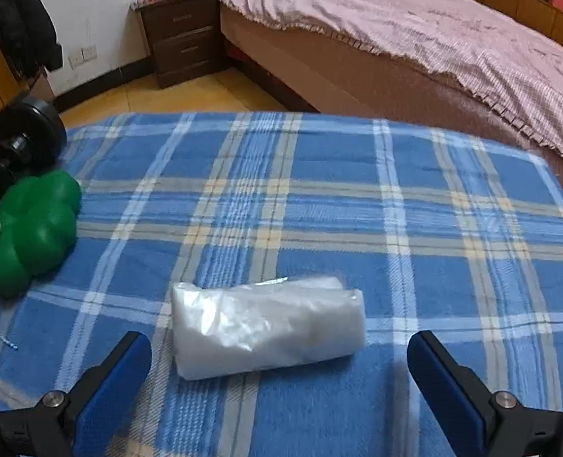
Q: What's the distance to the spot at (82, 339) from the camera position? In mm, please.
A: 123
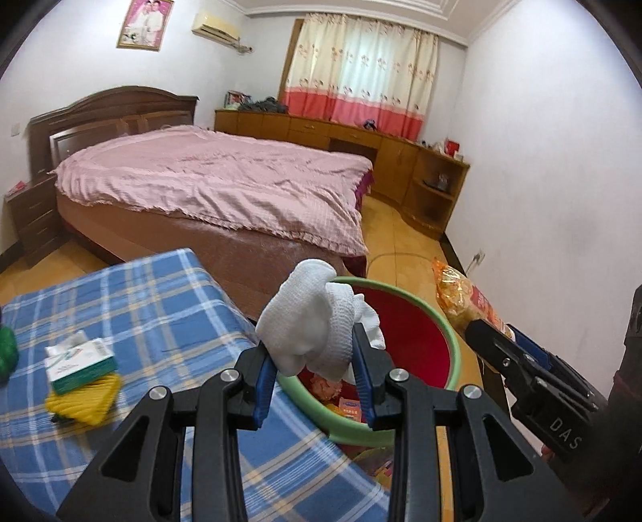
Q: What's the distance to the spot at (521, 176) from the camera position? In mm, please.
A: 971
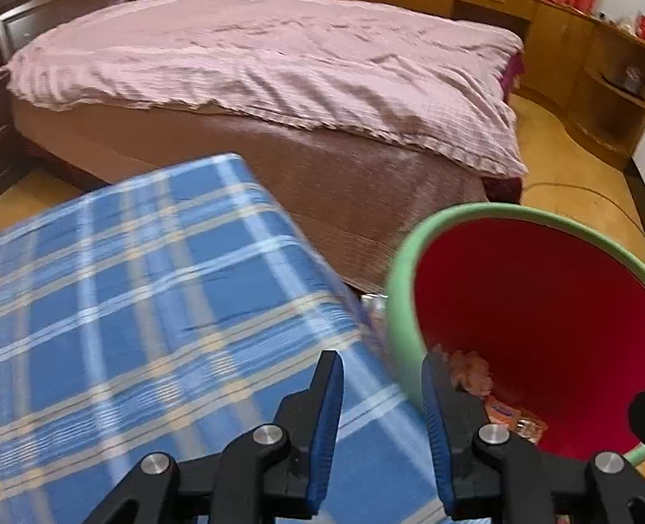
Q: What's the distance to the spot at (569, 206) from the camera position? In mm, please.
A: 1363
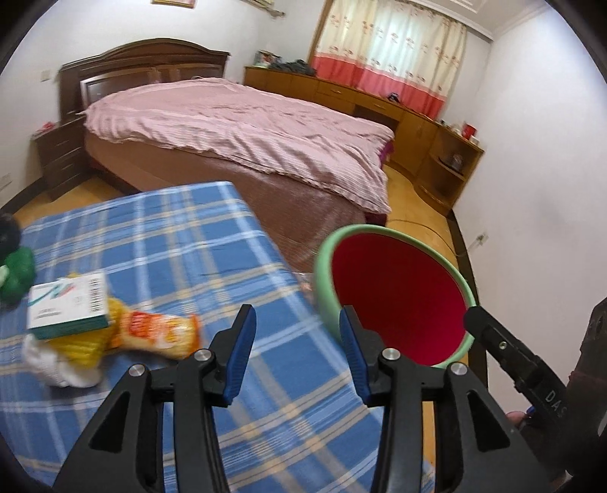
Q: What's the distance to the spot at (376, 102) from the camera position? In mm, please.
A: 2306
